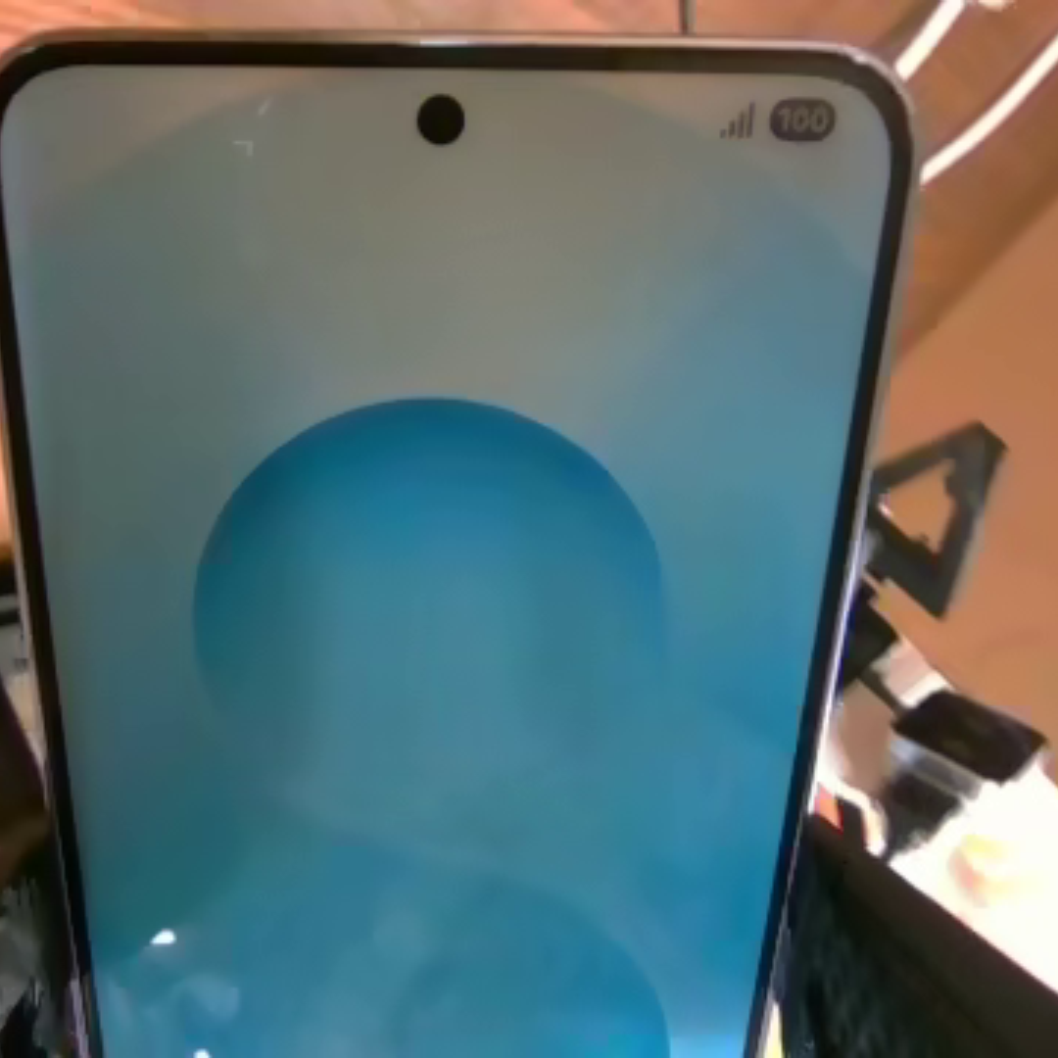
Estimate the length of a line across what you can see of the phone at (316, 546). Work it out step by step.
Real span: about 7.1 cm
Edge pixels: (19, 546), (853, 546)
Span in pixels = 853 - 19 = 834 px
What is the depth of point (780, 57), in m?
0.07
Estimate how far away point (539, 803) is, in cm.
8.9
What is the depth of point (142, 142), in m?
0.07
